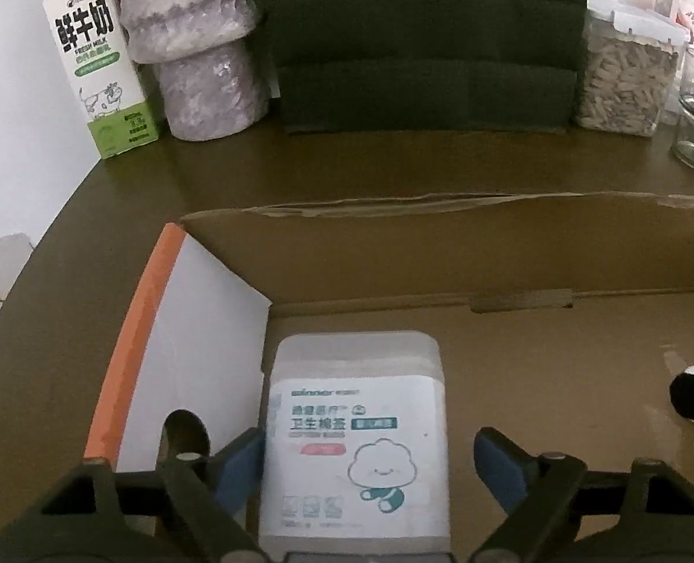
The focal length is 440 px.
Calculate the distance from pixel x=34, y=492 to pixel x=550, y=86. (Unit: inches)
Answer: 18.6 inches
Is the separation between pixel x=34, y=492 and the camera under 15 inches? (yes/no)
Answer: Yes
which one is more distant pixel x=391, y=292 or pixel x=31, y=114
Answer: Pixel x=31, y=114
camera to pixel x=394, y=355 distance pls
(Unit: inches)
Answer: 6.1 inches
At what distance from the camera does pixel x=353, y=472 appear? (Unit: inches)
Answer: 5.0 inches
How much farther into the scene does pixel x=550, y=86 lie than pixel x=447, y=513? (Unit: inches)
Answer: 7.8 inches
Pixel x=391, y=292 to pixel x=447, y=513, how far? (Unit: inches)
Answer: 4.5 inches
